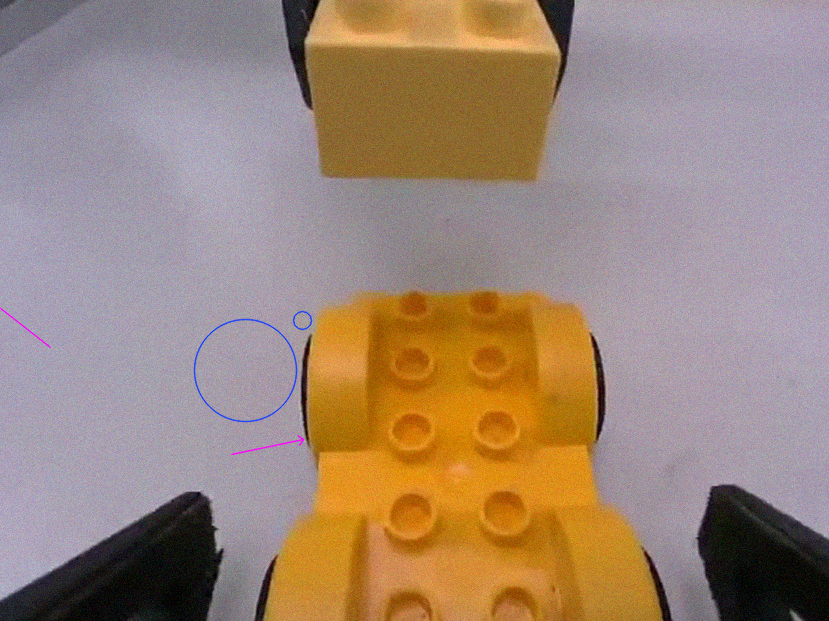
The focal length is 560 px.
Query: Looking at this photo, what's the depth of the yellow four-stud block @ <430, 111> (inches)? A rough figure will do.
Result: 3 inches.
